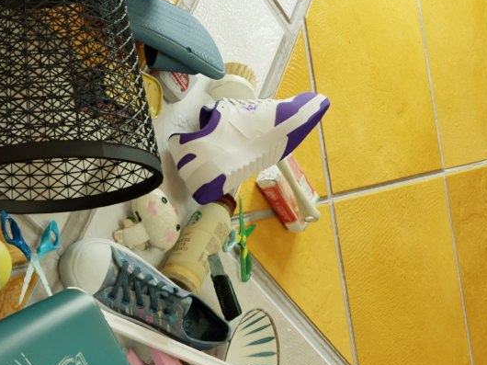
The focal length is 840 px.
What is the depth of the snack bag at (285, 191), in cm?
129.6
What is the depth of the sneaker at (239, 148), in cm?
114.0
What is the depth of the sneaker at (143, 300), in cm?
99.9
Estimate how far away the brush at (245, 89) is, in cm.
121.9
